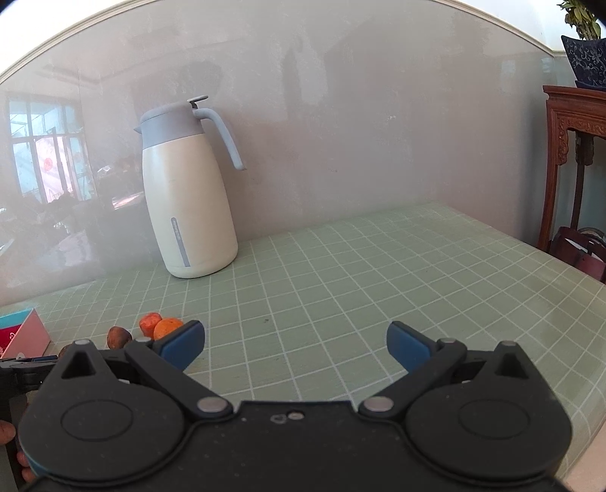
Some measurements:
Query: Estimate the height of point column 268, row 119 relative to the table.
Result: 8.4 inches.
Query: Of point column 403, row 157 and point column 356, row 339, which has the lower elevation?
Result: Point column 356, row 339.
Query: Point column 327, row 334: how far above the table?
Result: 0.0 inches.
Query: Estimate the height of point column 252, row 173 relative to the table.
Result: 4.6 inches.
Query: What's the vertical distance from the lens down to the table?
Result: 7.6 inches.
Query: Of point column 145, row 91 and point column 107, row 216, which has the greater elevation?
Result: Point column 145, row 91.
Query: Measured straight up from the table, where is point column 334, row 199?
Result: 1.4 inches.
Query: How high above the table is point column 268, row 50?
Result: 13.9 inches.
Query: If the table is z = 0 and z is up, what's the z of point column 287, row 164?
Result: 4.8 inches.
